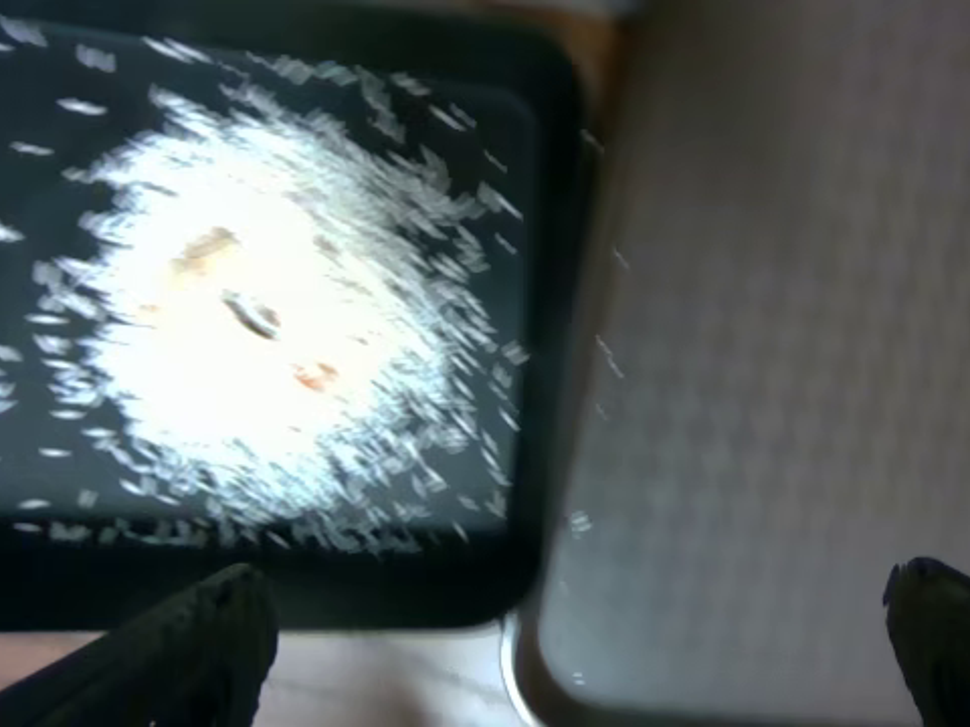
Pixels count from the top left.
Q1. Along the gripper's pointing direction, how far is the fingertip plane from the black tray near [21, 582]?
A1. 8.4 centimetres.

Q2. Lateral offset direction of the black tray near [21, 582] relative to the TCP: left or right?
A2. Left.

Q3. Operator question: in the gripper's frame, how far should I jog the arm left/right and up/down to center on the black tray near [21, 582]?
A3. Left by 17.6 centimetres and down by 8.1 centimetres.

